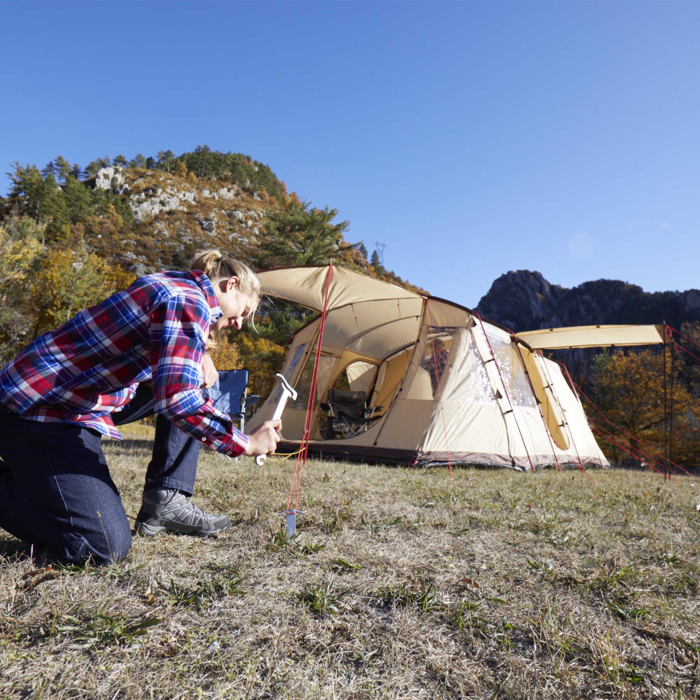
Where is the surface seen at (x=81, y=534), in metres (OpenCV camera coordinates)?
(-1.01, 0.69, 1.76)

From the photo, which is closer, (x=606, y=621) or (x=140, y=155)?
(x=606, y=621)

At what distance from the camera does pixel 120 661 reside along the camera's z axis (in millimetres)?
1221

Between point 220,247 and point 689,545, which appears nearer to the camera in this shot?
point 689,545

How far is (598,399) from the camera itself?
95.4 feet

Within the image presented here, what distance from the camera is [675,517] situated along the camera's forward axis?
3287 millimetres

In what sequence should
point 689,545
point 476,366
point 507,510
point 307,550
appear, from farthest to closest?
point 476,366, point 507,510, point 689,545, point 307,550

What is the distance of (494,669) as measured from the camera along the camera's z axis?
1300mm

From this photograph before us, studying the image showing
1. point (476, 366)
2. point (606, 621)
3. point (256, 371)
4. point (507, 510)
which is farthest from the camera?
point (256, 371)

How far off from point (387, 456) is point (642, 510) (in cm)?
287

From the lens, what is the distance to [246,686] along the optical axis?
1.15 metres

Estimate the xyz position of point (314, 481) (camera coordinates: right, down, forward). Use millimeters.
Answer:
(-291, 1074, 3834)

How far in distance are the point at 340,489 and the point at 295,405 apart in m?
4.33

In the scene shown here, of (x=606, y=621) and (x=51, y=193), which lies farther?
(x=51, y=193)

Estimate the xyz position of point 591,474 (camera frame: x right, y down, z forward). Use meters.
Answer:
(3.17, 1.64, 6.15)

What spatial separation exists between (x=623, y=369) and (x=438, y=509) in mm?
31747

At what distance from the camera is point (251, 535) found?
7.57 feet

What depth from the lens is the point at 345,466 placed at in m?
5.10

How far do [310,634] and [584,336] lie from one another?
6.65m

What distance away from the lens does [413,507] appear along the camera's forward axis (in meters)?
3.11

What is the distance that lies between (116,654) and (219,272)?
1.30 meters

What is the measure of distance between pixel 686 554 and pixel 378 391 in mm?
5893

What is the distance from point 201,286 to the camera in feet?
5.82
